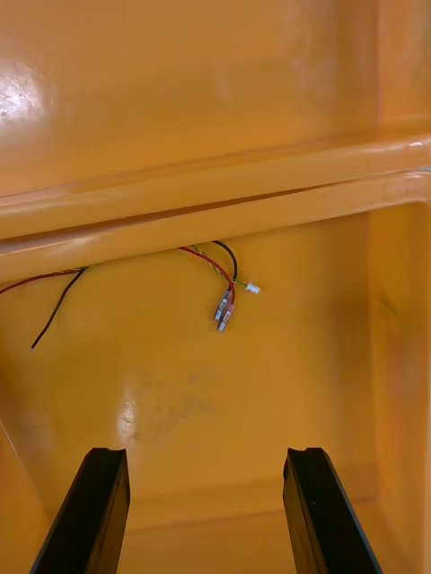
The distance from the camera to the yellow bin located at (269, 404) comes out to 0.283m.
The distance from the camera to pixel (406, 410) comes out to 0.237m.
The distance from the camera to pixel (337, 35) comes out to 0.199m.
The distance from the camera to pixel (356, 379) comes out to 0.277m.
The distance from the camera to pixel (87, 291) comes out to 0.250m.
The distance from the camera to pixel (141, 167) comes out to 0.222m.
Pixel (140, 436) has a depth from the camera of 0.292m.
From the viewpoint of this photo, pixel (92, 247) is 0.173m away.
